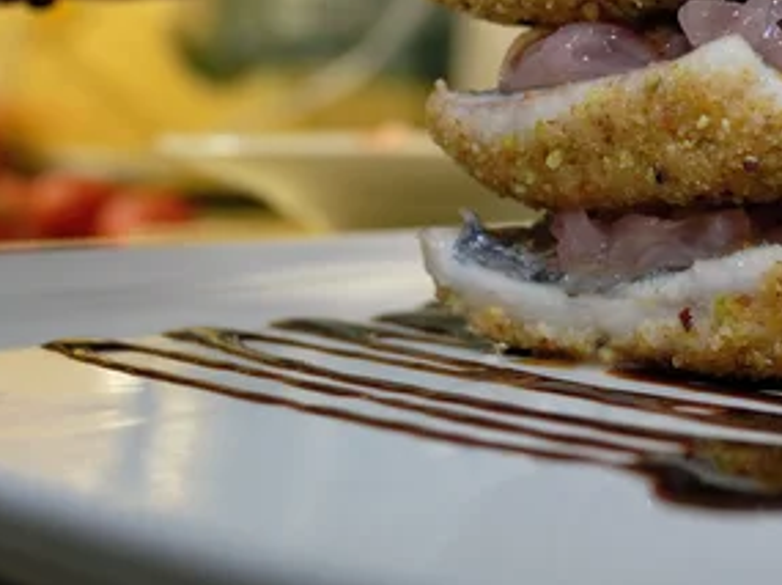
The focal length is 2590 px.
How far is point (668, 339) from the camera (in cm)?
32.9
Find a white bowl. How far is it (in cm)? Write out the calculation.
Position in the image: (344, 177)
Endpoints: (157, 149), (530, 212)
Apparent size = √((530 - 157)² + (212 - 149)²) = 378 px
Actual size ≈ 7.8 cm
Depth = focal length · actual size / apparent size = 2590 · 7.8 / 378 = 53.4 cm
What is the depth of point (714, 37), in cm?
33.5
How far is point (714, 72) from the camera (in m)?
0.327
